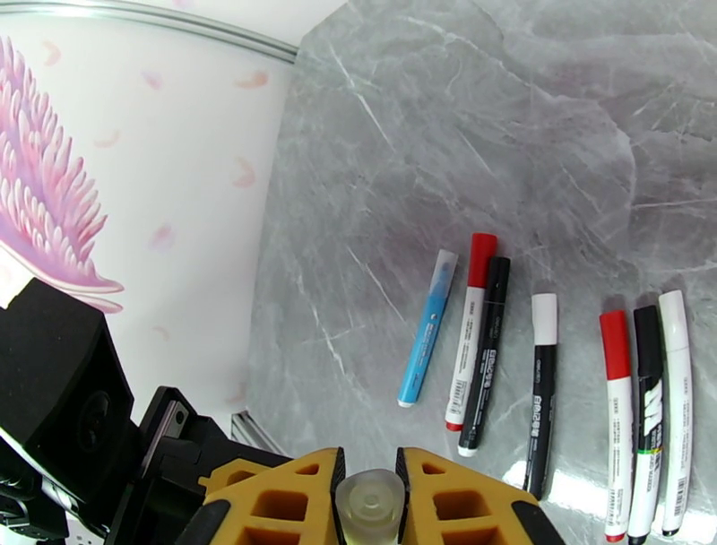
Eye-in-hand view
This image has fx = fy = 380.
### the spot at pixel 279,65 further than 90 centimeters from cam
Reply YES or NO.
NO

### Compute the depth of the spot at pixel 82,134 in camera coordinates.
46.1 centimeters

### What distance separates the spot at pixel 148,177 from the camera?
54.7 centimeters

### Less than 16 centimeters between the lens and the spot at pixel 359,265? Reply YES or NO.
NO

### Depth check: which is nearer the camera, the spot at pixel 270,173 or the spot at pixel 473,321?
The spot at pixel 473,321

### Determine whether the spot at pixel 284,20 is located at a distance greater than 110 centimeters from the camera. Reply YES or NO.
NO

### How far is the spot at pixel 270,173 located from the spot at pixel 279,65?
22.9 centimeters

